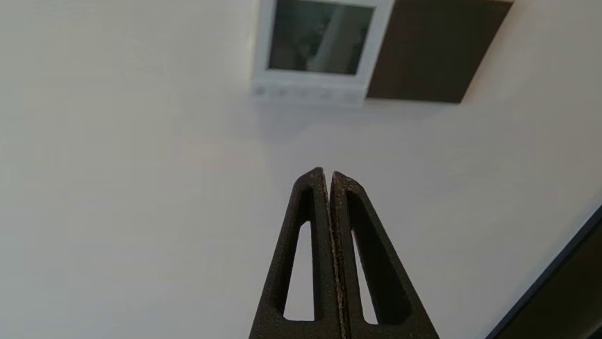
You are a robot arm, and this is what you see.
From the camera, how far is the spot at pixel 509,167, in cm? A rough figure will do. 42
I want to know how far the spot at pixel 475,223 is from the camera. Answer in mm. 467
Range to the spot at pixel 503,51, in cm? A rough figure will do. 33
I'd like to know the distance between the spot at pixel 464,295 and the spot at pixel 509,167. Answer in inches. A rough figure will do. 9
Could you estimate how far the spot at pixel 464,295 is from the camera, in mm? 568
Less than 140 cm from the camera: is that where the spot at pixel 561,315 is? Yes.
